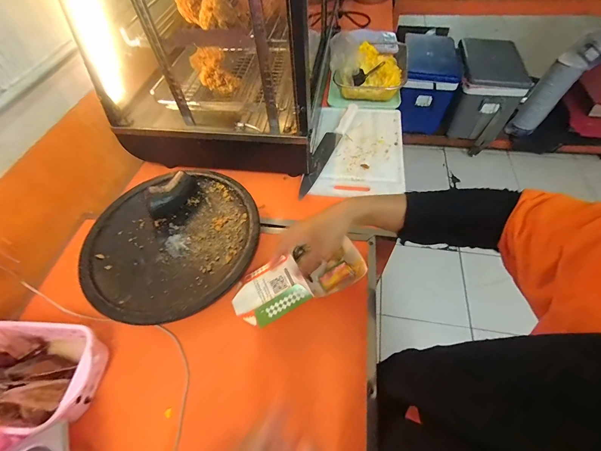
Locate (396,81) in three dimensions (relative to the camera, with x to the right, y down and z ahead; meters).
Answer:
(0.287, -0.429, 0.855)

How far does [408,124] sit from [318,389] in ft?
5.702

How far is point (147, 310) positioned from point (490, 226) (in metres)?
0.551

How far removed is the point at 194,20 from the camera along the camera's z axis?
0.544 m

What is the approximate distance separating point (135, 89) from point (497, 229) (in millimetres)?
734

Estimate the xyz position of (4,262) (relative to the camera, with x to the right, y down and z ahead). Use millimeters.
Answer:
(-630, 78, 610)

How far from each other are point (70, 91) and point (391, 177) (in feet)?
2.575

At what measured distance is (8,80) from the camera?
574mm

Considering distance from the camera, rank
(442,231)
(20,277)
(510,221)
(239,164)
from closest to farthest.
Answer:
(510,221), (442,231), (20,277), (239,164)

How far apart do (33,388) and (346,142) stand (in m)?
0.764

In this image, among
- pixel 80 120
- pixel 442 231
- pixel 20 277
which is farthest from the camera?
pixel 80 120

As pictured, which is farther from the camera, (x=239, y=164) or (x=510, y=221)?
(x=239, y=164)

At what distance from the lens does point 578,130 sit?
1692 millimetres

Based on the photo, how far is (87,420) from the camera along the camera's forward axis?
17.36 inches

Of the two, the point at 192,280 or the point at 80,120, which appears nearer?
the point at 192,280

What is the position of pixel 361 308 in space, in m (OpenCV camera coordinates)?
(0.111, 0.150, 0.518)

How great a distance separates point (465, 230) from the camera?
15.53 inches

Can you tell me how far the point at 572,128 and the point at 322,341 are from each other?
82.69 inches

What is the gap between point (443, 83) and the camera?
1514 millimetres

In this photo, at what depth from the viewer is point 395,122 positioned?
2.634 ft

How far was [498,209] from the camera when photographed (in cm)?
37.2

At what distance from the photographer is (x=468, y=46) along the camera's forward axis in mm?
1716

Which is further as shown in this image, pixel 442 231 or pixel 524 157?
pixel 524 157
